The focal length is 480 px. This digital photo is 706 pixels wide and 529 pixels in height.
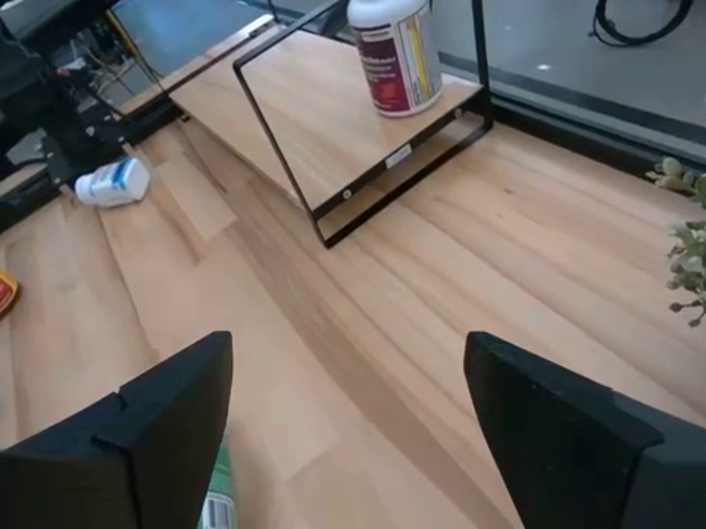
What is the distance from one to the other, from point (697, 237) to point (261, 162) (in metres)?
0.372

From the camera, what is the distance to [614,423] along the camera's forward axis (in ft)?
0.221

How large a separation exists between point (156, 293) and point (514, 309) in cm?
32.8

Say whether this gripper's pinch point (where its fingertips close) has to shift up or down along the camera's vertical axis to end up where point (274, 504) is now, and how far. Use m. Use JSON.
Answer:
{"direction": "down", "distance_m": 0.132}

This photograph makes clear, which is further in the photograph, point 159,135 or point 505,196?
point 159,135

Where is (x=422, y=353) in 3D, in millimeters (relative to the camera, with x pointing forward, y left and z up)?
(336, -48, -62)

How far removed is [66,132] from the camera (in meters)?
0.638

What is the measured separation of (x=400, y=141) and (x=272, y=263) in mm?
157

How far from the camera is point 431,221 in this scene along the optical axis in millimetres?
414

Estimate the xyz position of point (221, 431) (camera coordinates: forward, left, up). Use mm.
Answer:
(93, 27, -34)

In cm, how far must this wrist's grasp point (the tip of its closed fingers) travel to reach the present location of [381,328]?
25.0

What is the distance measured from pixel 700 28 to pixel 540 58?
521 millimetres

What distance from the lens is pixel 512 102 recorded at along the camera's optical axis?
17.99 inches

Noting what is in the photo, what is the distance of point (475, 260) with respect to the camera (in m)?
0.373

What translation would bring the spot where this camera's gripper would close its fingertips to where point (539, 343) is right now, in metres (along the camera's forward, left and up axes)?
(0.208, -0.118, -0.031)

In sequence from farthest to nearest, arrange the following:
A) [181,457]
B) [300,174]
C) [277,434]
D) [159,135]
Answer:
[159,135], [300,174], [277,434], [181,457]

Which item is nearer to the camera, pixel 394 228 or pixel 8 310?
pixel 394 228

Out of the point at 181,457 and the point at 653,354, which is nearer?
the point at 181,457

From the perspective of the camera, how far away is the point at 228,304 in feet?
1.373

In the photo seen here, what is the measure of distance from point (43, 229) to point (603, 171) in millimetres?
655

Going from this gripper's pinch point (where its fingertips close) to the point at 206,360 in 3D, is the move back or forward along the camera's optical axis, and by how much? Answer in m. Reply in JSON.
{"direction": "back", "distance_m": 0.024}

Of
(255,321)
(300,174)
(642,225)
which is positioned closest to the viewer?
(642,225)

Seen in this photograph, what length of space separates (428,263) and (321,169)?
13.1 cm

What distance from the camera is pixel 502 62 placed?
208.0 cm

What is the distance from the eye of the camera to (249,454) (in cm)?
32.0

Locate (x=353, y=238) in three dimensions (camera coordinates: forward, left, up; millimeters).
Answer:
(427, 0, 23)

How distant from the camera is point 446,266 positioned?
378mm
